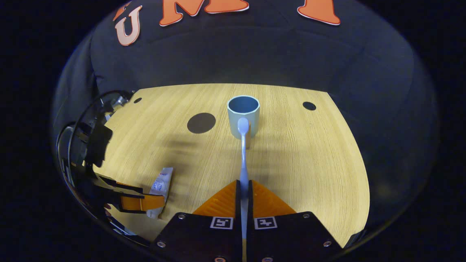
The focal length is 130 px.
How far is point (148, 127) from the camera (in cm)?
37.8
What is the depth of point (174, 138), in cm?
34.8
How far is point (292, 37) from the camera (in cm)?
31.0
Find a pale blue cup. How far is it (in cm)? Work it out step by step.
Position in the image: (243, 104)
Endpoints: (229, 118), (258, 115)
Apparent size = √((258 - 229)² + (118 - 115)²) = 29 px
Real size ≈ 6.8 cm
Depth = focal length · real size / apparent size = 130 · 6.8 / 29 = 30.5 cm
